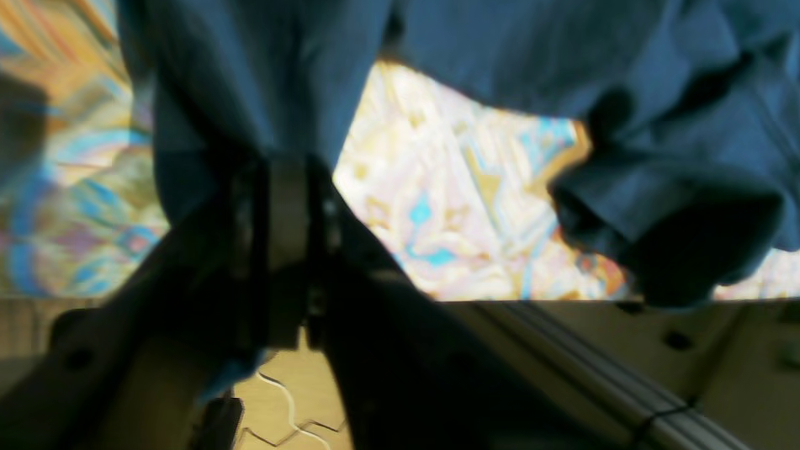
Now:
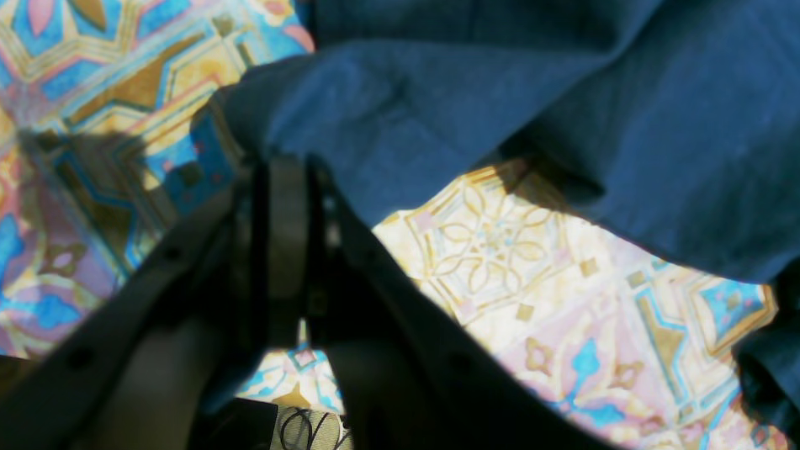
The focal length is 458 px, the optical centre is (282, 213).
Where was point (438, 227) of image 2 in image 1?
hidden
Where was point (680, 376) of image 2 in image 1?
[501, 214]
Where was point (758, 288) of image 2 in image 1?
[568, 123]
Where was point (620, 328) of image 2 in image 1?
[448, 176]
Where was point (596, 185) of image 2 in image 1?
[403, 26]
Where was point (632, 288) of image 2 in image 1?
[456, 136]
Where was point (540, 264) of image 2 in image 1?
[371, 120]
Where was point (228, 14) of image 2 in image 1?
out of view
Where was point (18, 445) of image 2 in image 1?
on the gripper
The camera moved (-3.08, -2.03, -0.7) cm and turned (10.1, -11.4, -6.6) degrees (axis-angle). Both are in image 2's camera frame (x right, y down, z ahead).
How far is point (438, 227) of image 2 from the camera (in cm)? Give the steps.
Match in image 1: hidden, so can't triangulate
Depth by eye: about 18.3 cm
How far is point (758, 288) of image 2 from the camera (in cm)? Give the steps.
Match in image 1: (568, 123)
Lens distortion: too large to triangulate
Depth by eye: about 20.1 cm
